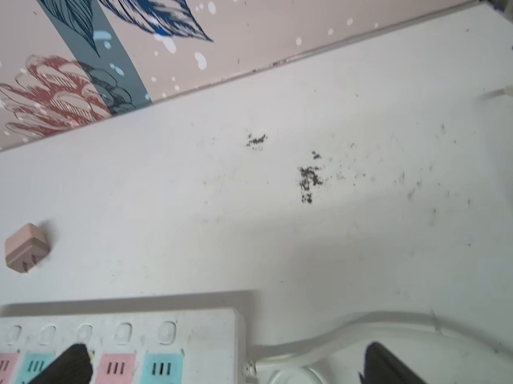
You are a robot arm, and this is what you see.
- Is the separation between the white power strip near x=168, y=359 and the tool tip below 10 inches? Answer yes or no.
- Yes.
